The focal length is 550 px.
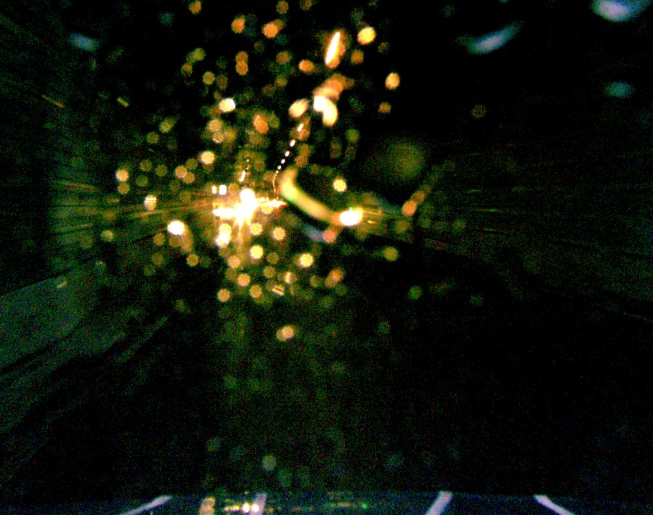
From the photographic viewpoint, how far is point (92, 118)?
7990 mm

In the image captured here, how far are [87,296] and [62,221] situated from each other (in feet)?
6.33

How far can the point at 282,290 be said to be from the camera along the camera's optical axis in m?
11.3

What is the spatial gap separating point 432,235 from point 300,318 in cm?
1195

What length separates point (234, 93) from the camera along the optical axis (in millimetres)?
15437

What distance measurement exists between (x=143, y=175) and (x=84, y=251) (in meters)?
4.55

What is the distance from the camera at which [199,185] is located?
72.7 feet

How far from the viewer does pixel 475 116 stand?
1521 centimetres

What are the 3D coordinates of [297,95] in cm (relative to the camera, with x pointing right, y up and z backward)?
(-89, 474, -1567)

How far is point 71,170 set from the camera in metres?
6.78

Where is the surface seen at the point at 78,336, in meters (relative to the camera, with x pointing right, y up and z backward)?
(-3.30, -1.06, -6.98)

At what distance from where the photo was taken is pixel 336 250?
20.4 meters

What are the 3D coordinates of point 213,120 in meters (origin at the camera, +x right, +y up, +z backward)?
(-4.30, 5.14, -19.77)

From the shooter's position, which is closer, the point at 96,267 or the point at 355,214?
the point at 96,267

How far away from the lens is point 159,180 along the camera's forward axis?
13.5 metres

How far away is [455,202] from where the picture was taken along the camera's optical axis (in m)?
17.1

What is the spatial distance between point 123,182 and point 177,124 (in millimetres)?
7057

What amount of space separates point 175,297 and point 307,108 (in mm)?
10340

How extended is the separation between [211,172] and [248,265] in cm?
1413

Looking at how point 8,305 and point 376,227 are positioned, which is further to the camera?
point 376,227

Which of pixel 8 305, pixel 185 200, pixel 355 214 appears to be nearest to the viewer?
pixel 8 305

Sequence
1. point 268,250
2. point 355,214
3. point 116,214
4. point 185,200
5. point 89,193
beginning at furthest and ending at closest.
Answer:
point 355,214, point 268,250, point 185,200, point 116,214, point 89,193

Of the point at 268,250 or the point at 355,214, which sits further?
the point at 355,214
